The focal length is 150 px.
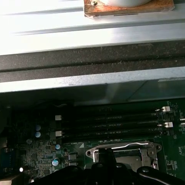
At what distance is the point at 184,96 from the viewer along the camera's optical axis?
20.6 centimetres

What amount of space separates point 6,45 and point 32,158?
19.1 centimetres

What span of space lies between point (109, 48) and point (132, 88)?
0.072 m

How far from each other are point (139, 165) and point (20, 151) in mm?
160

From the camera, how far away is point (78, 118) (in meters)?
0.215

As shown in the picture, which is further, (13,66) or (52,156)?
(52,156)

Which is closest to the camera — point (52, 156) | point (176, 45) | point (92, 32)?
point (176, 45)

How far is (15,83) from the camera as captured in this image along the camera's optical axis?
0.073m

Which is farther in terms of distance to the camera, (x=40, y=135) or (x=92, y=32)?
(x=92, y=32)

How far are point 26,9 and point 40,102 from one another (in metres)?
0.199

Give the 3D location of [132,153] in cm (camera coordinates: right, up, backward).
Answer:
(5.3, -8.0, -19.8)

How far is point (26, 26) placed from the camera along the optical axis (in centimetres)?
27.0

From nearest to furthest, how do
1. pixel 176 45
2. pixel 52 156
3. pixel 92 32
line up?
pixel 176 45 < pixel 52 156 < pixel 92 32

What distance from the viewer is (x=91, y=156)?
0.664ft

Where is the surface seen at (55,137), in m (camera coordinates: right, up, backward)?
(-0.052, -0.063, -0.211)

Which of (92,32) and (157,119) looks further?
(92,32)

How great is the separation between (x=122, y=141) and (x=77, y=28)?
0.202m

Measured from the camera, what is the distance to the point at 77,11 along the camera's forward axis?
0.900 ft

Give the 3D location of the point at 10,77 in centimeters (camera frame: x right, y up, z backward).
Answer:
(-4.0, 0.7, -7.4)

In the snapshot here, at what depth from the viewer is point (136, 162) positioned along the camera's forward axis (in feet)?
0.632

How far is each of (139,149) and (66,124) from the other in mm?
103

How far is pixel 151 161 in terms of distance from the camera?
194 mm

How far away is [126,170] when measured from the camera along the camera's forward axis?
0.335ft
